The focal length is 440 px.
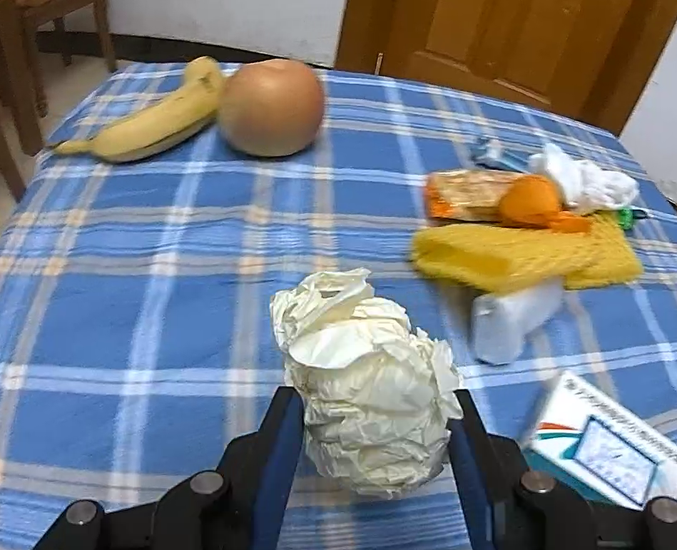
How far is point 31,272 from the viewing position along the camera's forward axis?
19.8 cm

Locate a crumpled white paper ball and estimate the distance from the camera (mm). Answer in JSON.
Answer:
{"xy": [370, 386], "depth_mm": 104}

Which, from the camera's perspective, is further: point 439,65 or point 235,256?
point 439,65

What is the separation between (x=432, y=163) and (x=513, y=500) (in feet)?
0.904

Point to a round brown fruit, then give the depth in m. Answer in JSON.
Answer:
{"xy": [273, 108], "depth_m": 0.248}

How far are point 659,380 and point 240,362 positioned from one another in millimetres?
237

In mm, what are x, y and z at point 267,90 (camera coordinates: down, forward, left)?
(-110, 244, 44)

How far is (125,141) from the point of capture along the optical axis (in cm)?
25.0

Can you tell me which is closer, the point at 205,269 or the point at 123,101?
the point at 205,269

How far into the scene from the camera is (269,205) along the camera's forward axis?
0.837ft

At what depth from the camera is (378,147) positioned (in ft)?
1.032

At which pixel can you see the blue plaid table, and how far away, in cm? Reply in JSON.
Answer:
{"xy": [134, 314], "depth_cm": 19.3}

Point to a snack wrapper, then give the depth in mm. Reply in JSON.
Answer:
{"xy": [469, 190], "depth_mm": 268}

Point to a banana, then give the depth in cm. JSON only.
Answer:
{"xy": [149, 125], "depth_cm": 25.4}

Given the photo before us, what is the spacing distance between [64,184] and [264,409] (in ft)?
0.666

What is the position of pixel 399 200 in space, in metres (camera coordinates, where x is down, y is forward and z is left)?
(-0.048, 0.276, -0.038)

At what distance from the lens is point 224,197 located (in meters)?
0.255

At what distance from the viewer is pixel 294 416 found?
103mm

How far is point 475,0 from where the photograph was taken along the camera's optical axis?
1.247m

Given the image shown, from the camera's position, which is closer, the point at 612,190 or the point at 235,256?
the point at 235,256

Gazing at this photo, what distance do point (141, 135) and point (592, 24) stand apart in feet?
4.930

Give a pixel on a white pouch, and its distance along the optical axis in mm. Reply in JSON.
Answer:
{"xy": [508, 322], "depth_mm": 184}

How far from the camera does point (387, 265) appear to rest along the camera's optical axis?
0.777 ft
